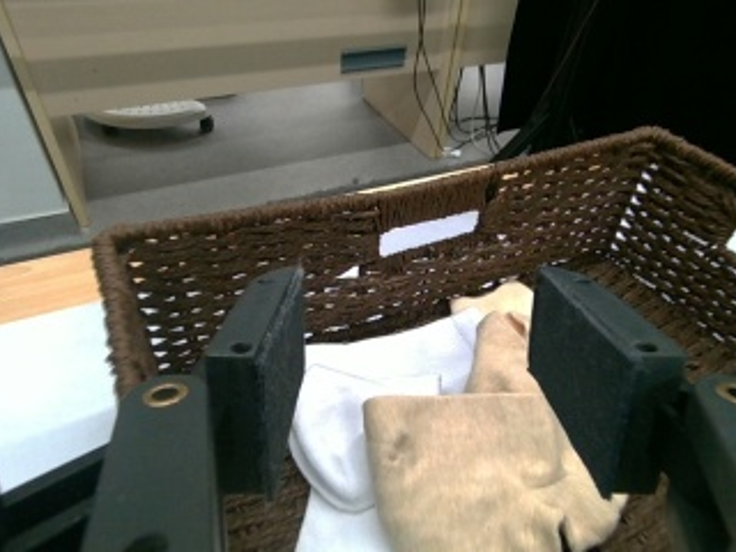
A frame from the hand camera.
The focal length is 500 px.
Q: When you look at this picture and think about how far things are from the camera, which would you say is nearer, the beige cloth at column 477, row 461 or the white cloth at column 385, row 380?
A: The beige cloth is the nearer one.
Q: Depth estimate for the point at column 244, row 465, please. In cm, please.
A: It's about 7.5cm away.
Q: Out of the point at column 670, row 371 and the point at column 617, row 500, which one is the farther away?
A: the point at column 617, row 500
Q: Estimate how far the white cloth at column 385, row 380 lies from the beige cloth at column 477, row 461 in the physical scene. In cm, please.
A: ~7.0cm
